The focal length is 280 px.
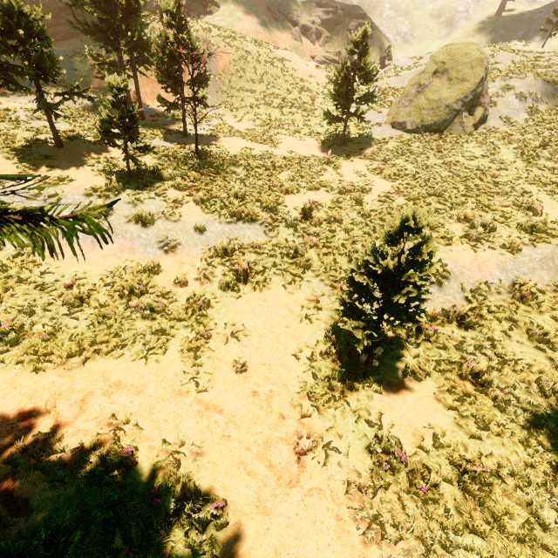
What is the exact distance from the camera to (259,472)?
4.69 meters

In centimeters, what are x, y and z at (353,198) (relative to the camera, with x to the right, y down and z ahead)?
(314, -339, 1174)

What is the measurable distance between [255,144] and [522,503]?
1877 centimetres

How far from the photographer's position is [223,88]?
2384cm

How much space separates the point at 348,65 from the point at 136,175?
13198 mm

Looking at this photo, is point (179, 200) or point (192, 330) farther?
point (179, 200)

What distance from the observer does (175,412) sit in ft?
17.9

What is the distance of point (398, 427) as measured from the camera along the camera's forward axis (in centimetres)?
533

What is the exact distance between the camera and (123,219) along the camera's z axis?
32.8 ft

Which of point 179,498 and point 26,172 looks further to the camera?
point 26,172

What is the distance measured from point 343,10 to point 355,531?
165 feet

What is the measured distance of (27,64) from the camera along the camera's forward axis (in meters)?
9.80

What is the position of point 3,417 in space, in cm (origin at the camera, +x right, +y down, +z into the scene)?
(-507, 255, 514)

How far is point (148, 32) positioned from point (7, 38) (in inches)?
684

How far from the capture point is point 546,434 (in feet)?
16.8

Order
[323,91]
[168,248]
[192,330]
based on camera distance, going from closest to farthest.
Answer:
[192,330] < [168,248] < [323,91]

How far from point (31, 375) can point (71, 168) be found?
9446 mm

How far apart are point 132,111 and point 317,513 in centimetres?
1266

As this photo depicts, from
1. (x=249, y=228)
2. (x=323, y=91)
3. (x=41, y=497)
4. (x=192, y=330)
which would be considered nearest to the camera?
(x=41, y=497)

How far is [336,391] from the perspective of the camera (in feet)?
19.4

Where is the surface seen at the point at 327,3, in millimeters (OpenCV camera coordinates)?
(6125, -34926, 35312)

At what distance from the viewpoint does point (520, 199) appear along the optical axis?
11016mm
